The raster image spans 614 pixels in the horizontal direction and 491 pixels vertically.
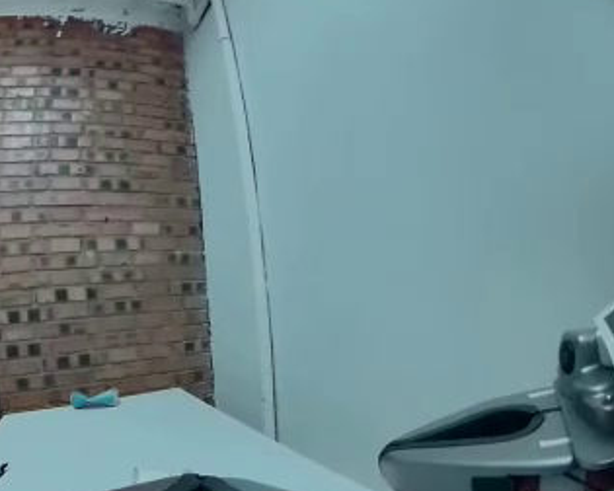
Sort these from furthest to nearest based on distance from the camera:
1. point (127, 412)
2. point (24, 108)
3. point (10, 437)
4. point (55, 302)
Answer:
1. point (24, 108)
2. point (55, 302)
3. point (127, 412)
4. point (10, 437)

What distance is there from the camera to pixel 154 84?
3.970 ft

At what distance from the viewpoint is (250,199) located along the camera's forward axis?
2.928ft

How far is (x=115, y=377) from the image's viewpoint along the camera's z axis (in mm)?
805

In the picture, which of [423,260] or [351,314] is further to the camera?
[351,314]

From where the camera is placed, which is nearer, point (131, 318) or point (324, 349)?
point (324, 349)

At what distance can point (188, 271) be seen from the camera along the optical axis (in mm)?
1096

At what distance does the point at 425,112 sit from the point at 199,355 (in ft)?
3.408

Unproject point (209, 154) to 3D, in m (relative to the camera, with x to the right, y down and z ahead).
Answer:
(-0.361, -0.372, 1.147)

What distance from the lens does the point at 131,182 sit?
3.374 ft

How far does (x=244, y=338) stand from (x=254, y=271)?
0.240 metres

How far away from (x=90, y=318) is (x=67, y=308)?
0.091 meters

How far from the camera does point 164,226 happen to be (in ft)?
3.530

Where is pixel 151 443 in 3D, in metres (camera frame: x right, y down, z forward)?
(-0.289, 0.388, 0.432)

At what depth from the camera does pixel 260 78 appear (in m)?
0.919

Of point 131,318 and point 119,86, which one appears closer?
point 131,318

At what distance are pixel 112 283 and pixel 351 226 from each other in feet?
2.673

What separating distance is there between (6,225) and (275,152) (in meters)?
0.920

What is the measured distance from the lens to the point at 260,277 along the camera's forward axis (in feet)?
2.759

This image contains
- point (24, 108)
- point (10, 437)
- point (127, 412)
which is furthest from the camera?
point (24, 108)

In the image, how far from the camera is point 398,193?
0.598 metres

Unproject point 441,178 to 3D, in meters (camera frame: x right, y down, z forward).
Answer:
(0.233, -0.120, 0.542)

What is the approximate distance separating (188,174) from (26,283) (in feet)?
2.553
